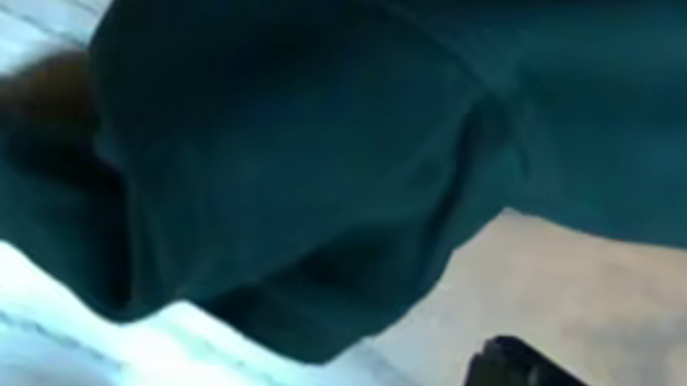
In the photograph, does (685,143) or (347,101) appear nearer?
(347,101)

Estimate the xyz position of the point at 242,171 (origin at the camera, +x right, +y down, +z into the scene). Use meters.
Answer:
(-0.023, -0.005, 0.189)

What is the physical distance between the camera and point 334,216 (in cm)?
20.0

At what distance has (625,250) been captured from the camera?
0.856 feet

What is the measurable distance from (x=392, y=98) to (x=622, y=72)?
0.061m

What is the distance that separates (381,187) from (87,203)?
7.1 cm

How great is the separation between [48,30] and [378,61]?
86 millimetres

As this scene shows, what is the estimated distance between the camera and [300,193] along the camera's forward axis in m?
0.193

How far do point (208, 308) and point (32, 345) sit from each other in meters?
0.059

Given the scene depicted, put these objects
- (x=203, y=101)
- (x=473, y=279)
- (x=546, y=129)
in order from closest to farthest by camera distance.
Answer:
(x=203, y=101)
(x=546, y=129)
(x=473, y=279)

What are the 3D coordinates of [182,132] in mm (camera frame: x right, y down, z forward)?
(-36, -13, 187)

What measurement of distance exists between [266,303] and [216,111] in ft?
0.175

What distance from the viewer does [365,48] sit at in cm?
19.3

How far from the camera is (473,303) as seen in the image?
258 mm

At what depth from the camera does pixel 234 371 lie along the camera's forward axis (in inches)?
9.90

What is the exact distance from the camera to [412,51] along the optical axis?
19.6 centimetres

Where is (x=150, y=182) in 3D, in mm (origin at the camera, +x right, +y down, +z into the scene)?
(-43, -2, 187)

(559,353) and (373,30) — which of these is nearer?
(373,30)

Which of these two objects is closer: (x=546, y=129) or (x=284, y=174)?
(x=284, y=174)

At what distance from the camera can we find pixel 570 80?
0.215 m

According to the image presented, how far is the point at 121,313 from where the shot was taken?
20.9 cm

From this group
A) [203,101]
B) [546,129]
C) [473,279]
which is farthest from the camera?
[473,279]

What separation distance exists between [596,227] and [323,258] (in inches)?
3.25
